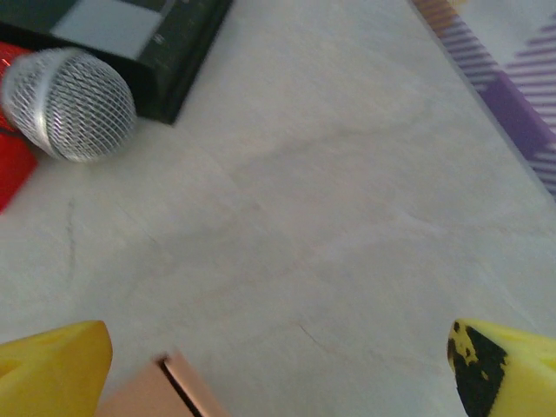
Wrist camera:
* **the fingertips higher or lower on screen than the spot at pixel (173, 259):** lower
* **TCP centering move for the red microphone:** left by 0.123m, up by 0.021m
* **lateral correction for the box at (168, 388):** left
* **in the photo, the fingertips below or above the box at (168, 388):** above
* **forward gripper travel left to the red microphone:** 0.086m
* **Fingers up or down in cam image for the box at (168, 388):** down
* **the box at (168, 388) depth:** 0.103m
